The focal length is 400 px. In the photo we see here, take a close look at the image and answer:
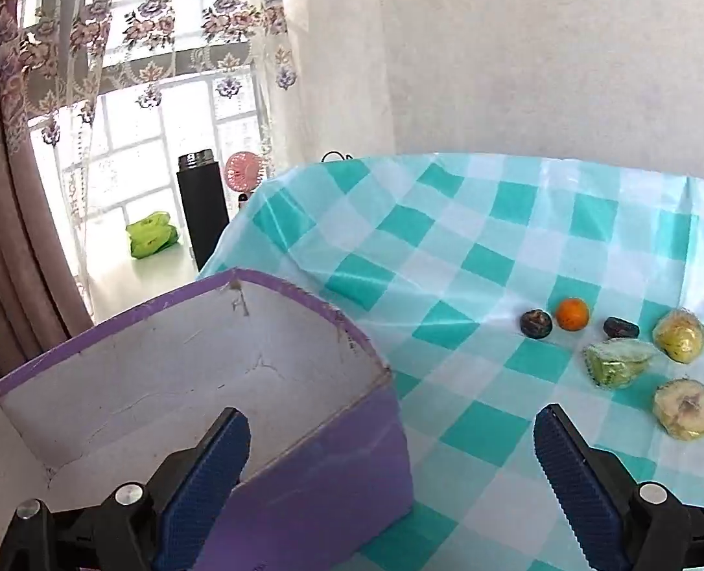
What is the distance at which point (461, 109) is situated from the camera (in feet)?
3.185

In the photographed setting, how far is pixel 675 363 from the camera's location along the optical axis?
307 millimetres

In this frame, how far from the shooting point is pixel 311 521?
0.182m

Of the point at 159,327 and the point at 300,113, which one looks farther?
the point at 300,113

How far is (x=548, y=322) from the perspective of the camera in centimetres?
39.4

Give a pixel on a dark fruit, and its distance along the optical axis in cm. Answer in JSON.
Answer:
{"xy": [535, 324], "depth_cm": 39.5}

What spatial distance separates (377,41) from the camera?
0.799 meters

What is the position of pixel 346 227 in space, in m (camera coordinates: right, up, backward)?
(-0.007, 0.070, -0.479)

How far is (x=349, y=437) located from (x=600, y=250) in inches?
16.08

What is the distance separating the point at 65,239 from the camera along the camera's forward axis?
0.792 m

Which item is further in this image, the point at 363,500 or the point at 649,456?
the point at 649,456

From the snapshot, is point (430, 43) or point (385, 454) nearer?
point (385, 454)

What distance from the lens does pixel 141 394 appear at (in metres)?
0.364

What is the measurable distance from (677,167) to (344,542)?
2.858 feet

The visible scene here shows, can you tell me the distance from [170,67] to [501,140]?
0.907 meters

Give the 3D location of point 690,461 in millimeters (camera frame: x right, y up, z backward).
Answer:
(261, -136, -205)

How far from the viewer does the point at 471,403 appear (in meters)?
0.332

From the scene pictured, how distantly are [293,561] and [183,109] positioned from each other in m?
1.142
